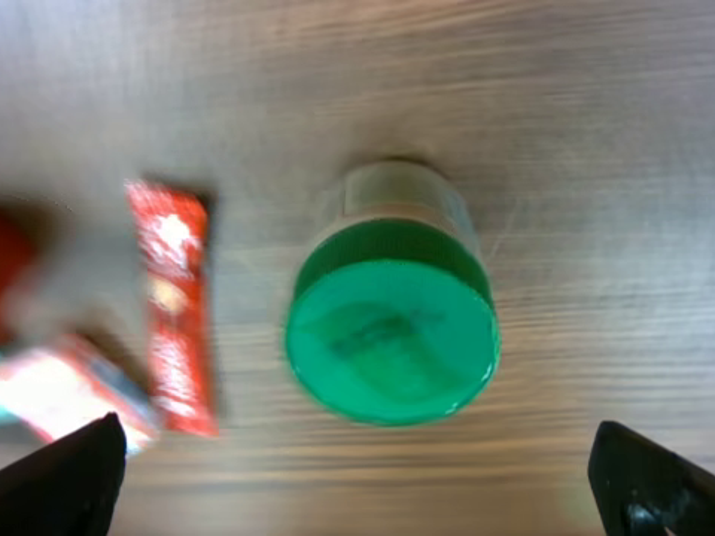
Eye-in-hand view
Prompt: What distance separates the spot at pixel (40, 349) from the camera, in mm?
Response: The depth is 269 millimetres.

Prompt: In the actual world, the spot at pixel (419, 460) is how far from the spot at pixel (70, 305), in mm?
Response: Just about 219 millimetres.

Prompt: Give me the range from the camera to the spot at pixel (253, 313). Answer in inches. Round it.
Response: I'd estimate 10 inches.

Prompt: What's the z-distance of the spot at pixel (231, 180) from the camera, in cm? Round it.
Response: Roughly 21 centimetres.

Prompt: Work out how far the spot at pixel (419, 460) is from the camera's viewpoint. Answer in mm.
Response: Approximately 300 millimetres.

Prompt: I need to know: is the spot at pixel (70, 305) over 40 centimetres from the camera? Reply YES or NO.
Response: NO

